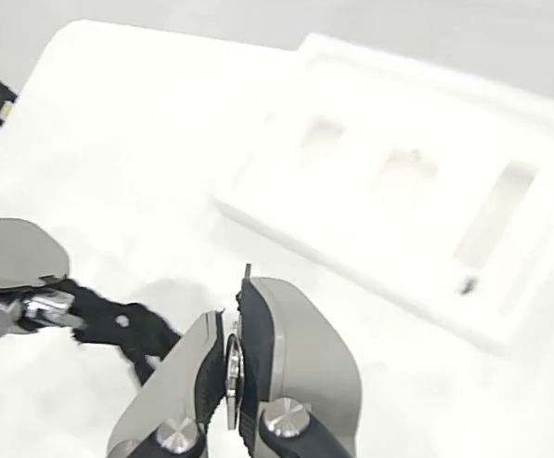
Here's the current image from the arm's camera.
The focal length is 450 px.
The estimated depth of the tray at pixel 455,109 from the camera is 432 millimeters.
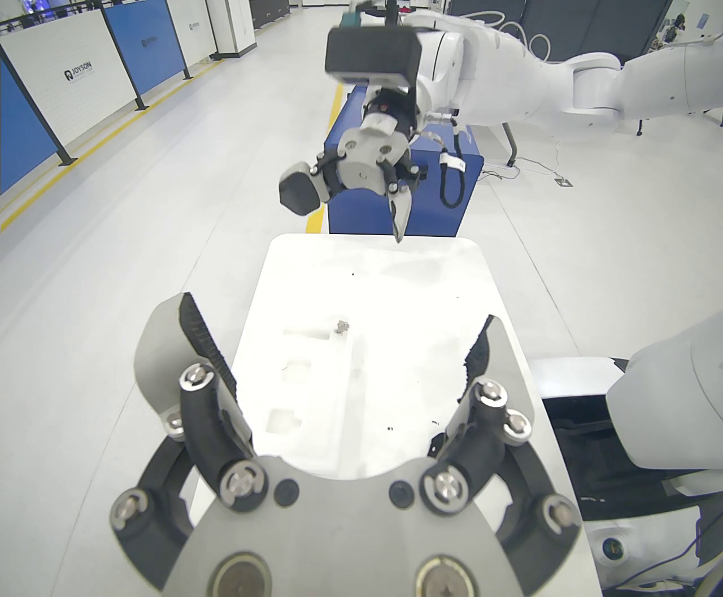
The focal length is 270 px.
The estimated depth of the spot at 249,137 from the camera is 2586 millimeters.
